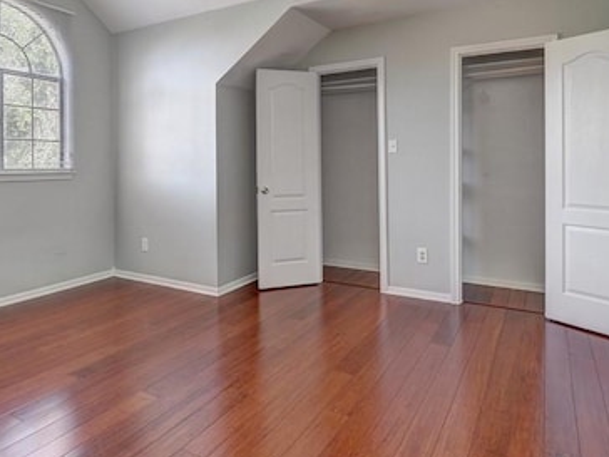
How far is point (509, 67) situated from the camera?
4065mm

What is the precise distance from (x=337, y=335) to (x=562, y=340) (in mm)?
1424

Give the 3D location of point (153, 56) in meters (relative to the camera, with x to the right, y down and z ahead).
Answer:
(-1.47, -1.67, 4.14)

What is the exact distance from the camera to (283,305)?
3903 millimetres

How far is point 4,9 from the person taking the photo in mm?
3346

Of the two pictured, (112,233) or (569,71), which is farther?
(112,233)

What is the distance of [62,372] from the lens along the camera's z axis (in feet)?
8.58

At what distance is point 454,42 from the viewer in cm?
369

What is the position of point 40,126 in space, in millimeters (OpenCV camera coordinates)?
(-2355, -906, 3791)

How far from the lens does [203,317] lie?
356cm

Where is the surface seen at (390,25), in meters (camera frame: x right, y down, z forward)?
(0.74, -1.77, 3.89)

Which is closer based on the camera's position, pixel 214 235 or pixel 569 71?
pixel 569 71

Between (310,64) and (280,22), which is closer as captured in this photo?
(280,22)

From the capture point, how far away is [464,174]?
448cm

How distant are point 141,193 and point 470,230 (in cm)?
317

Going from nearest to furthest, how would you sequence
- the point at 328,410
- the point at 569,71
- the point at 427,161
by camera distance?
the point at 328,410 → the point at 569,71 → the point at 427,161

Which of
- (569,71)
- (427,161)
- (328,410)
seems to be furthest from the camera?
(427,161)

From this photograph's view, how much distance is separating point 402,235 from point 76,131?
312 cm

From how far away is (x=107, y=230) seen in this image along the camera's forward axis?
4.53m

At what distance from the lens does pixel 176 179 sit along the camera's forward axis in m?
4.17

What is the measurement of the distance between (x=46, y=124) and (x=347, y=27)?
2.87 metres

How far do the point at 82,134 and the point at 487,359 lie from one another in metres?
3.73

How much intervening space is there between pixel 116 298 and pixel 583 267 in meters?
3.54
